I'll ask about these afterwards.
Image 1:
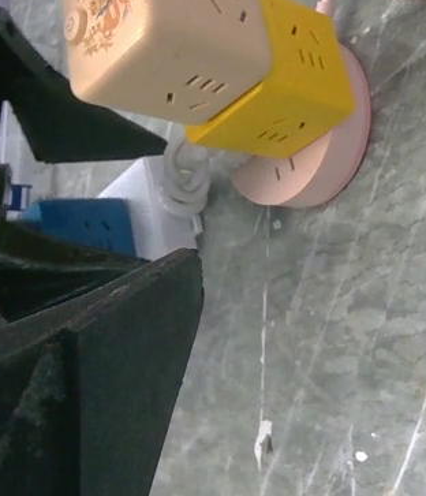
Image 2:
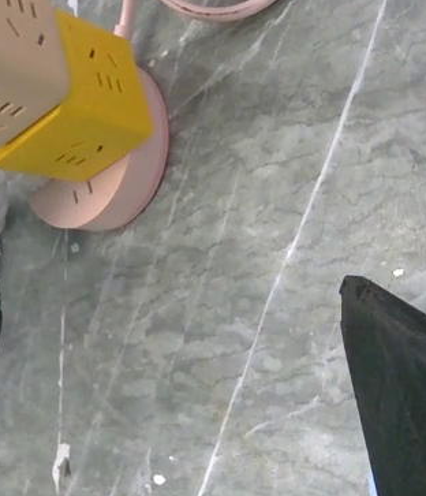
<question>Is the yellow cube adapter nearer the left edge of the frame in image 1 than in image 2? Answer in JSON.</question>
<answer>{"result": "no"}</answer>
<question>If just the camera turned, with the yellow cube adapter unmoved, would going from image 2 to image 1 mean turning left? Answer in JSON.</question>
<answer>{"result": "yes"}</answer>
